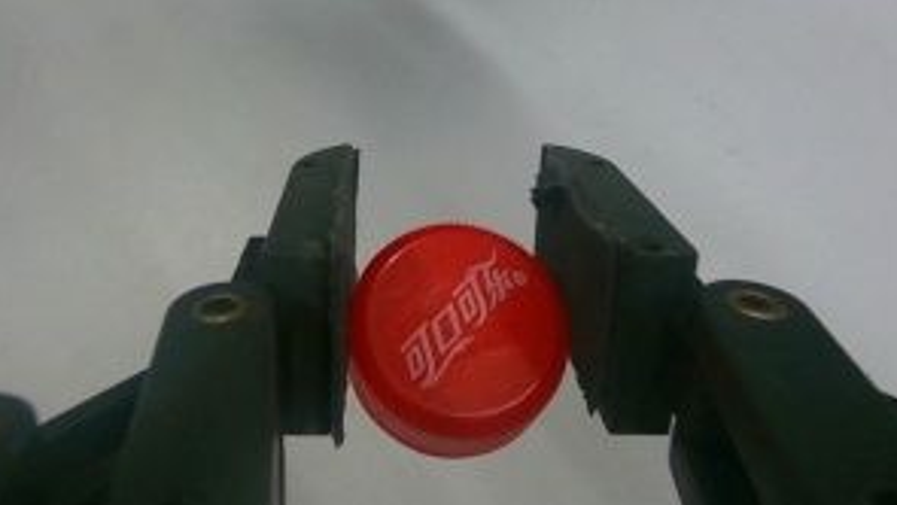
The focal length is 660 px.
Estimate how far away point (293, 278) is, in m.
0.073
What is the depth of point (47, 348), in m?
0.189
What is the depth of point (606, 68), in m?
0.222
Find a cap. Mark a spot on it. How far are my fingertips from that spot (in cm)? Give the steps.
Where the fingertips would meet: at (440, 199), depth ≈ 11.2 cm
Cap: at (460, 357), depth ≈ 7.6 cm
Forward = object depth - fingertip depth = 7.6 - 11.2 = -3.6 cm
Right of the fingertips ≈ 0.0 cm
Down from the fingertips ≈ 1.6 cm
Distance = √(forward² + right² + down²) = √((-3.6)² + 0.0² + 1.6²) = 3.9 cm
